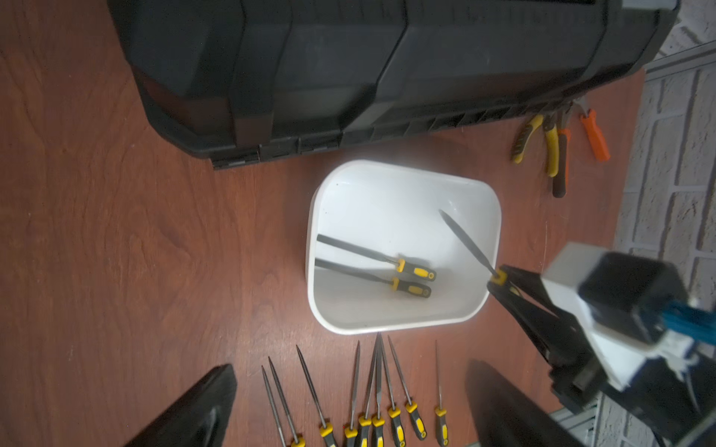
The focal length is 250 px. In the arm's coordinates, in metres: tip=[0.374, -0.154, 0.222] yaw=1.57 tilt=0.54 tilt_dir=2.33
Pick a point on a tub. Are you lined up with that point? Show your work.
Tub: pixel (388, 193)
Going straight down, the gripper lands at: (279, 257)
Error right in the picture ≈ 0.136 m
Error up in the picture ≈ 0.069 m
Picture right, in the arm's axes = (cos(yaw), sin(yaw)) = (cos(1.57), sin(1.57)) = (0.001, 1.000)
Picture up, in the arm's axes = (-sin(yaw), cos(yaw)) = (-1.000, 0.001)
Move = error right × picture right + error up × picture up = 0.136 × (0.001, 1.000) + 0.069 × (-1.000, 0.001) = (-0.069, 0.136) m
Goal = tip + move = (0.374, -0.154) + (-0.069, 0.136) = (0.305, -0.018) m
Length of the move = √((-0.069)² + 0.136²) = 0.153 m
Lined up (within 0.02 m)? 0.153 ≥ 0.02, so no
